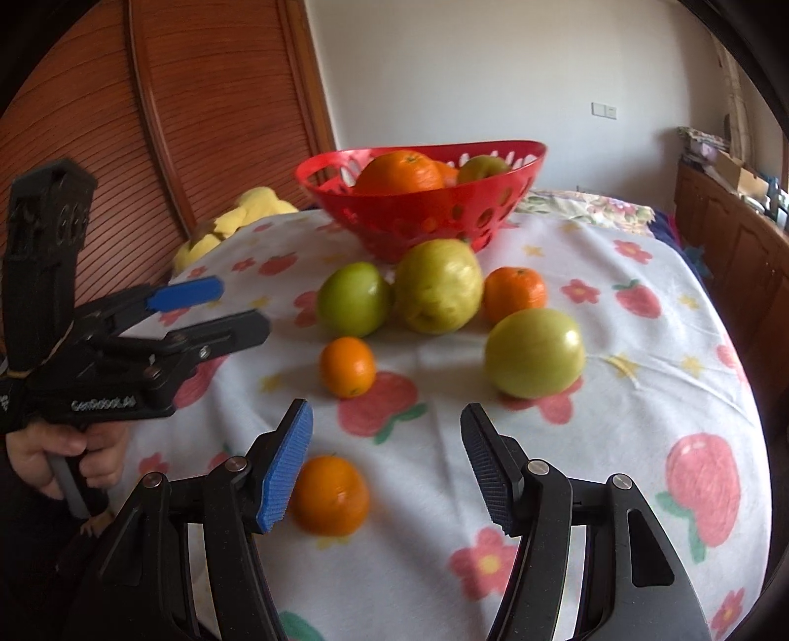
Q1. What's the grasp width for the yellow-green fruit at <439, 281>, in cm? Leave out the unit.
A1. 5.5

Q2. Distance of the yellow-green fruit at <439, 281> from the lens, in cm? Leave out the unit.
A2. 17.0

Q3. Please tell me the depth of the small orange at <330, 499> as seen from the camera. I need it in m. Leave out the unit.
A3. 0.105

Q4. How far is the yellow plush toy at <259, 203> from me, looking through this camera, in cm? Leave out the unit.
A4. 69.1

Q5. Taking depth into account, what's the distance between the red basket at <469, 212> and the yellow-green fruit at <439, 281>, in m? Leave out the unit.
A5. 0.072

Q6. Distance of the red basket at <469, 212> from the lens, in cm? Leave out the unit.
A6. 20.3

